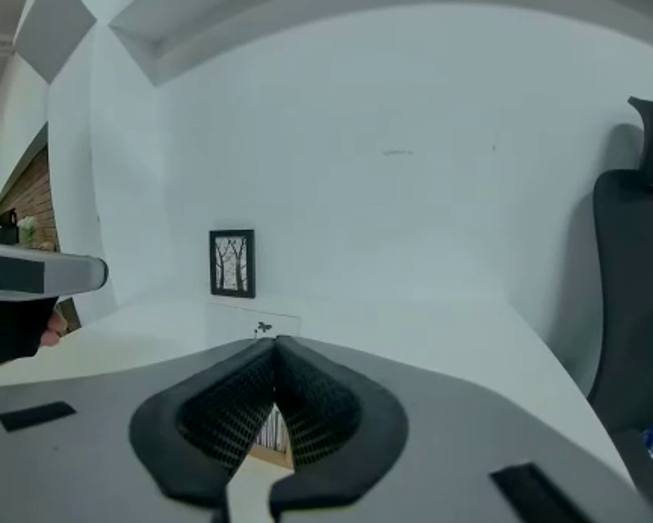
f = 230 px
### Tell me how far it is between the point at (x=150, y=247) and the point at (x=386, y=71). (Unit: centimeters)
~65.4 centimeters

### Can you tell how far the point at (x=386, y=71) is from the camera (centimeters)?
~33.0 centimeters

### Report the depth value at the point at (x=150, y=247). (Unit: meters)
~0.470 meters

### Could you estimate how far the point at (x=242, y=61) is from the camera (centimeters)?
~35.5 centimeters

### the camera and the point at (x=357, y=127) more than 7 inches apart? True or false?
true

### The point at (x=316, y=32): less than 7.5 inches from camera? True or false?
false

